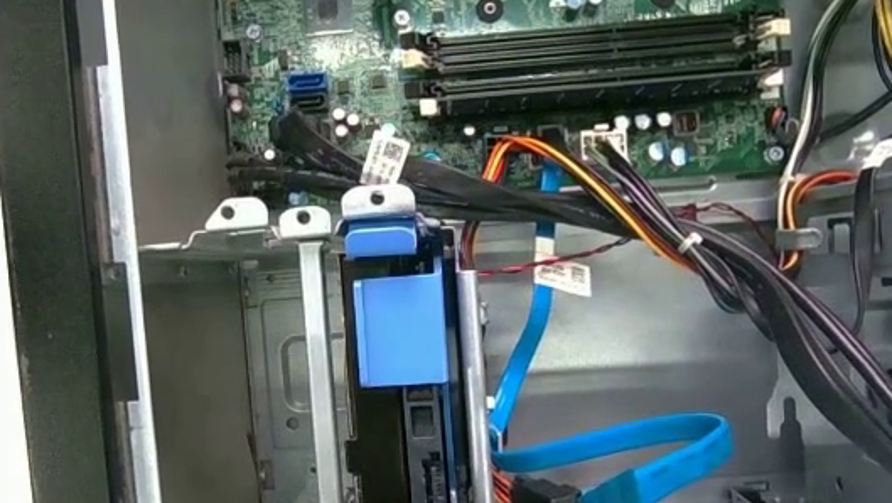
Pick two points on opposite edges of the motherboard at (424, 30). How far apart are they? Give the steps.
Physical size ≈ 24.1 cm
Edge pixels: (221, 30), (786, 30)
Size in pixels = 786 - 221 = 565 px
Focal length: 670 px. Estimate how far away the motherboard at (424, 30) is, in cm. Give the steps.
Depth = focal length × physical size / size in pixels = 670 × 24.1 / 565 = 28.6 cm
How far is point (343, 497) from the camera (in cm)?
16.8
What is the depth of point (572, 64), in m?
0.29
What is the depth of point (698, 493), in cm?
31.4
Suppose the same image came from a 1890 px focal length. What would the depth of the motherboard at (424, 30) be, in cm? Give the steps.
Depth = focal length × physical size / size in pixels = 1890 × 24.1 / 565 = 80.6 cm
